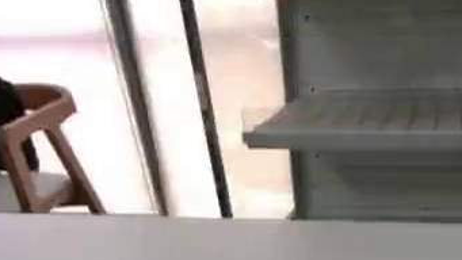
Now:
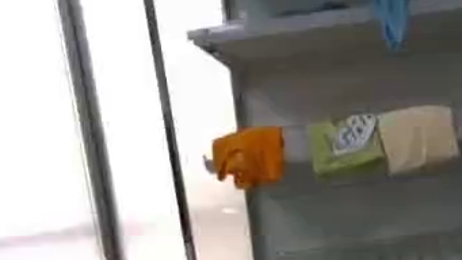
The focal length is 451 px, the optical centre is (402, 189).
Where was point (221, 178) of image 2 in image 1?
out of view
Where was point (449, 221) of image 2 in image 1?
out of view
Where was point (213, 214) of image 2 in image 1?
[241, 34]
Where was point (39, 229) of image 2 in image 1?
[49, 30]
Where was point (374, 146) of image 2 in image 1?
out of view
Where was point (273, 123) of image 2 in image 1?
out of view
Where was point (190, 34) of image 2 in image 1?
out of view
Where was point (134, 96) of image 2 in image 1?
out of view
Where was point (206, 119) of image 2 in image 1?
out of view
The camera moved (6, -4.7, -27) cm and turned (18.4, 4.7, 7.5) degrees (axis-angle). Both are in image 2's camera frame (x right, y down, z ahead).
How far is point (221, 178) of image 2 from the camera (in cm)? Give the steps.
Match in image 1: out of view, so can't triangulate
Estimated depth ≈ 118.0 cm
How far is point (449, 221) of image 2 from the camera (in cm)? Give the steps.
Match in image 1: out of view, so can't triangulate
Estimated depth ≈ 155.6 cm
